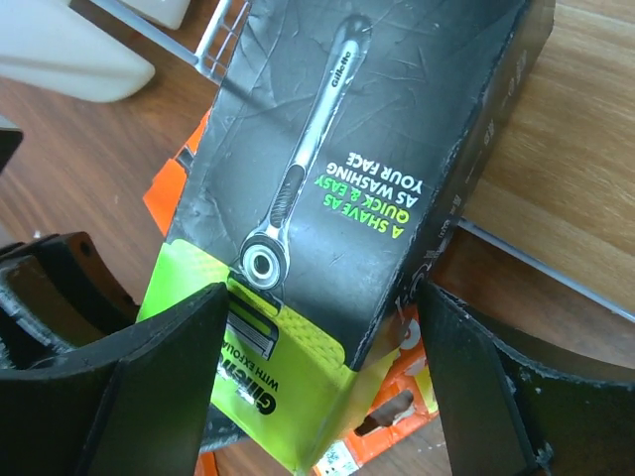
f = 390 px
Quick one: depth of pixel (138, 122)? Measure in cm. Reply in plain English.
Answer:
The depth of pixel (138, 122) is 28.9 cm.
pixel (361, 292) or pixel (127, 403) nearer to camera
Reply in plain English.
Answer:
Between pixel (361, 292) and pixel (127, 403), the one closer to the camera is pixel (127, 403).
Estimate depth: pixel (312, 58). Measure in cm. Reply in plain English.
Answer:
Pixel (312, 58) is at a depth of 13.7 cm.
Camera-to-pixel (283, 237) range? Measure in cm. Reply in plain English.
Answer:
Along the camera's viewing axis, pixel (283, 237) is 13.7 cm out.
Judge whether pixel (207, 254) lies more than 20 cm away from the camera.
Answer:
no
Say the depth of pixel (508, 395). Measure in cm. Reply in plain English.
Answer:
The estimated depth of pixel (508, 395) from the camera is 7.6 cm.
